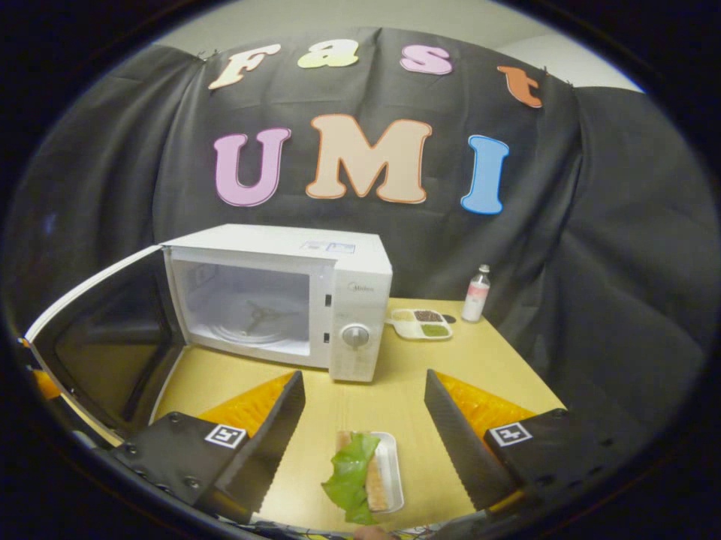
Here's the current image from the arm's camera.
- How far off is the spot at (359, 297) from whoever took this picture?
A) 117.5 in
B) 27.4 in
C) 13.2 in
D) 56.7 in
- C
- Please estimate how far the spot at (435, 286) lies from the spot at (227, 187).
A) 31.6 in
B) 14.6 in
- A
- Camera-to-spot at (227, 187) range?
A) 25.9 in
B) 37.6 in
C) 17.9 in
D) 12.3 in
- A
- Depth difference? the spot at (516, 223) vs. the spot at (494, 138).
A) 4.2 in
B) 6.4 in
- A
- Calculate the distance from the spot at (494, 138) to the spot at (516, 223).
A) 13.5 in
B) 3.9 in
C) 9.0 in
D) 5.9 in
- A
- Tell me how far into the scene the spot at (215, 316) sits, measured from the camera.
A) 17.9 in
B) 7.4 in
C) 11.5 in
- A
